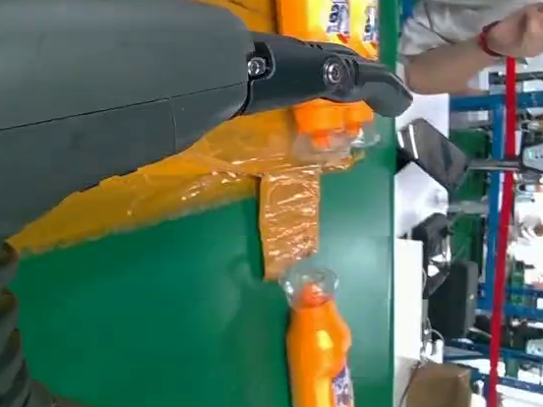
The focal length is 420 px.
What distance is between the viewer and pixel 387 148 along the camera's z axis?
0.753m

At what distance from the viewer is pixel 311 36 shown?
39.1 centimetres

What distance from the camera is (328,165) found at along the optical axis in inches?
21.22

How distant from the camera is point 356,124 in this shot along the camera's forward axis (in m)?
0.489

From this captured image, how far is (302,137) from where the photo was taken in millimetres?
457

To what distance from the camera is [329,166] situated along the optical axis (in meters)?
0.546
